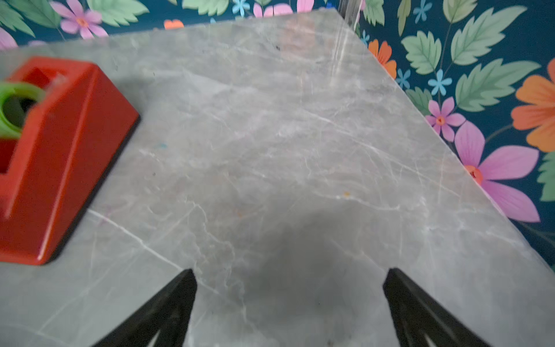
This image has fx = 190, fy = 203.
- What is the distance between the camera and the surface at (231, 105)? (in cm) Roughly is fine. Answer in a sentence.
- It's about 24 cm away.
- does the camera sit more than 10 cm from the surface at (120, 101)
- yes
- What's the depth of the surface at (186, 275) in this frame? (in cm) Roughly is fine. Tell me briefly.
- Estimated at 8 cm.
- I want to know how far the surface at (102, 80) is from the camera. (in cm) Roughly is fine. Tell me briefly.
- Somewhere near 17 cm.
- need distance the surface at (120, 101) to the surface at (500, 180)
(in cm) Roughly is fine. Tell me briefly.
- ~43 cm
